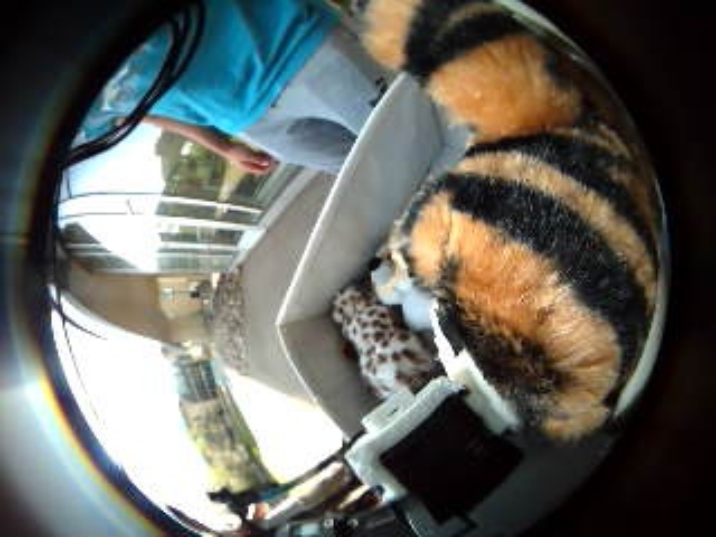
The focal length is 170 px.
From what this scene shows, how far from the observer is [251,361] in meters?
3.393

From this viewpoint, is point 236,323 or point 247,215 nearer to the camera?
point 247,215

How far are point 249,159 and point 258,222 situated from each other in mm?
2320

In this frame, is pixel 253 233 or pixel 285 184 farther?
pixel 253 233

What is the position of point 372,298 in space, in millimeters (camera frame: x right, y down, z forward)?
(21, 43, 209)

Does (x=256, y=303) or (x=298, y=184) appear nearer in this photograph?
(x=298, y=184)

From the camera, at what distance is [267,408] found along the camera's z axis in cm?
295.2

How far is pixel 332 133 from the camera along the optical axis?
370mm

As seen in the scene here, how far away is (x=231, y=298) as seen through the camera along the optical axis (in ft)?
12.516

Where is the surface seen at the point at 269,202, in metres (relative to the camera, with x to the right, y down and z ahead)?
(-1.145, -0.822, 2.045)

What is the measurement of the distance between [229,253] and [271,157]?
361.5cm

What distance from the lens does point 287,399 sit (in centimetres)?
224.7

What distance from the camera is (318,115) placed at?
0.249 meters

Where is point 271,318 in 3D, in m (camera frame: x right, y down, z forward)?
(-1.314, 0.853, 2.439)

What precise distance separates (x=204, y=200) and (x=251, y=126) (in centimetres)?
216.5

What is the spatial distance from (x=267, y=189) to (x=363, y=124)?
2.217 meters

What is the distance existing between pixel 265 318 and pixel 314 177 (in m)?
2.358

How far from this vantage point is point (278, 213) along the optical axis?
2.246 metres

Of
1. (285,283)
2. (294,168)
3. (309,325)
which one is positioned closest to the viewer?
(309,325)

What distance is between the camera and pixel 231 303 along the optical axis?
3.843 meters

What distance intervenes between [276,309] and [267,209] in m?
1.438

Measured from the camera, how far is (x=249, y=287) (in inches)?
126.28

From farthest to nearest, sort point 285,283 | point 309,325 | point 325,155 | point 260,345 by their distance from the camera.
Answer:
point 260,345 → point 285,283 → point 325,155 → point 309,325
